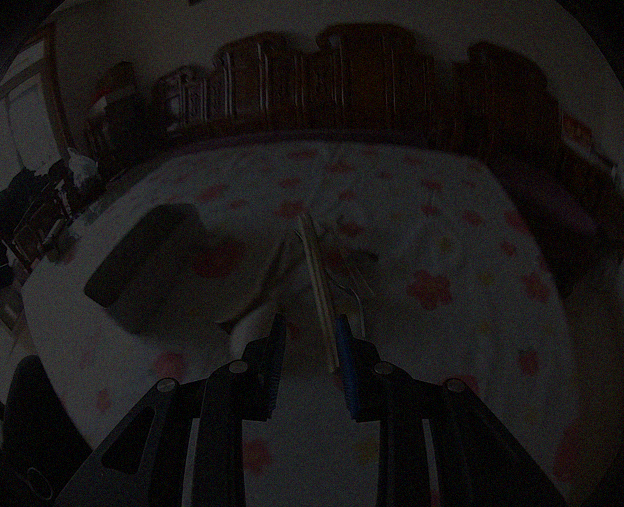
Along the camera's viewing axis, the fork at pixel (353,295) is 9.9 in out.
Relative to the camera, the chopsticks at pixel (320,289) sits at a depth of 9.5 in.
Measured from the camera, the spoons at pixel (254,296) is 9.5 in away.
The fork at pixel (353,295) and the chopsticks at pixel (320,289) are 1.5 in apart.
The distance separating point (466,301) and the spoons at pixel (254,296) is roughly 9.1 in.
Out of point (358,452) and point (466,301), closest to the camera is point (358,452).
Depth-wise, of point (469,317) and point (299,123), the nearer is point (469,317).
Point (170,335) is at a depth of 9.2 in.
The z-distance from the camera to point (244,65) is 41.3 in.
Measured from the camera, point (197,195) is 18.7 in away.
